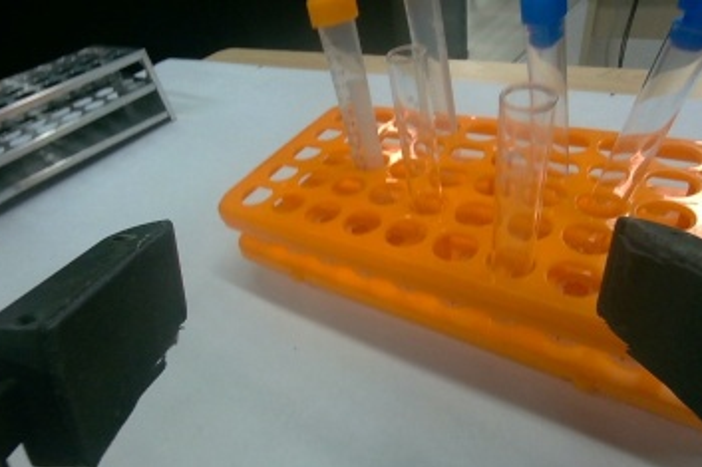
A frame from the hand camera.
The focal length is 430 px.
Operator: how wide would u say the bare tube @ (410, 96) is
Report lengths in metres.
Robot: 0.015
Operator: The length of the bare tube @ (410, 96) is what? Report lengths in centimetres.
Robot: 7.1
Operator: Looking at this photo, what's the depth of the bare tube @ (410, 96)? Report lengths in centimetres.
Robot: 17.3
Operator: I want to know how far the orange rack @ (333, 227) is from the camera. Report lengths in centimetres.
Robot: 19.6
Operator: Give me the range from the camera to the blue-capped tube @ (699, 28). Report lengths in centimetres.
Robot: 12.8
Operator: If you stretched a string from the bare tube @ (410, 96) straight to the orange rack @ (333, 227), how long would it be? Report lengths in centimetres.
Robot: 6.5
